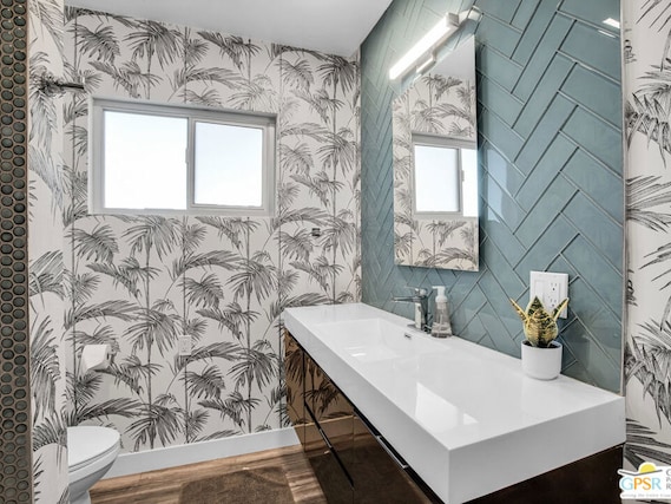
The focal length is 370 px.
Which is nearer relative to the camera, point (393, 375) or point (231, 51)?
point (393, 375)

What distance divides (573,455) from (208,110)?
7.89 ft

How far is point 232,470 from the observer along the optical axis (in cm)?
209

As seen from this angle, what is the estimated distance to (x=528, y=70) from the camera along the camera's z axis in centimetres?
114

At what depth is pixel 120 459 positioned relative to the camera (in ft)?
6.76

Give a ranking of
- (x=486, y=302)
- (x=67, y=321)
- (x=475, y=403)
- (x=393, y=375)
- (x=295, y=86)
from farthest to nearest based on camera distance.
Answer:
(x=295, y=86) > (x=67, y=321) > (x=486, y=302) > (x=393, y=375) > (x=475, y=403)

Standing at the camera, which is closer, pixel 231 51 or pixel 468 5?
pixel 468 5

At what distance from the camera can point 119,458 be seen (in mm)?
2060

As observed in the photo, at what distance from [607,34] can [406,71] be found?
107cm

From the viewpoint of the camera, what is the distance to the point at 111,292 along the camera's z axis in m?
2.07

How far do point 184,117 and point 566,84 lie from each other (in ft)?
6.78

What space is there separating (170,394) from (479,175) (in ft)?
6.63

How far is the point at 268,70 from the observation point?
2323 millimetres

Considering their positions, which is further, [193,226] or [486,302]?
[193,226]

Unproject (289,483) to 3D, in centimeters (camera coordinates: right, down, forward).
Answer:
(-24, 123, 195)

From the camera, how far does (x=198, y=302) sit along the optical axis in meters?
2.19

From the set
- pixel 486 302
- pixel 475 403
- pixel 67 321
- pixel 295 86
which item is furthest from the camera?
pixel 295 86

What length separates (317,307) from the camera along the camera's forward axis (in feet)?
7.59

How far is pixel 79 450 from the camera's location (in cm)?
157

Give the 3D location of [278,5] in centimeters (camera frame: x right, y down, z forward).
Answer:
(-30, -133, 199)

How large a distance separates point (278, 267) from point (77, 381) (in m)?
1.23

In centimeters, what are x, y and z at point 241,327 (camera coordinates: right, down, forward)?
(-58, 46, 226)

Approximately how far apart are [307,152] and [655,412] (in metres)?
2.09
